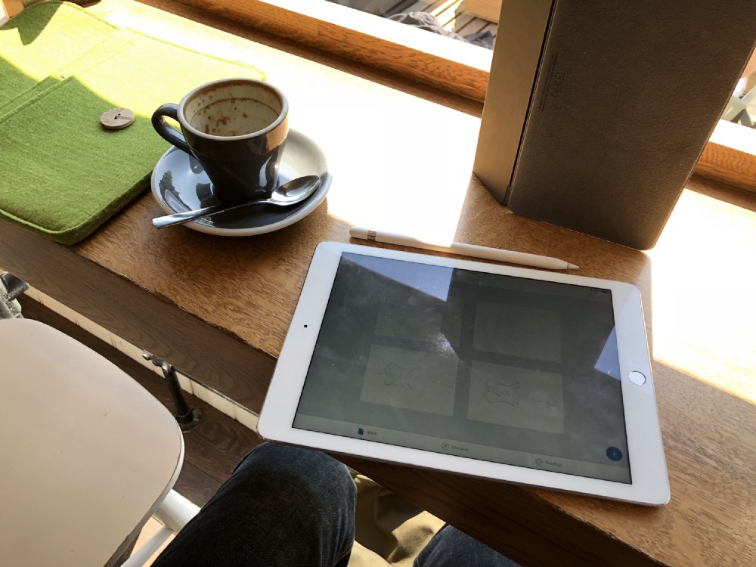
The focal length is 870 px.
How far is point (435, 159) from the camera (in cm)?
72.0
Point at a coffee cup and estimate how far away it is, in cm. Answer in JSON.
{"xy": [230, 134], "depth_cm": 65.7}
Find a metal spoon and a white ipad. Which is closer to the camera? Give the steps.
Metal spoon: at (276, 198), depth: about 65.4 cm
White ipad: at (470, 372), depth: about 58.0 cm
Comparison: 58.0 < 65.4
Closer to the camera: white ipad
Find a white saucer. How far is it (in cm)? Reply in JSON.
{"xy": [252, 219], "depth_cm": 64.7}
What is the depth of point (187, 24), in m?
0.86
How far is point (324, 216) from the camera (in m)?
0.67
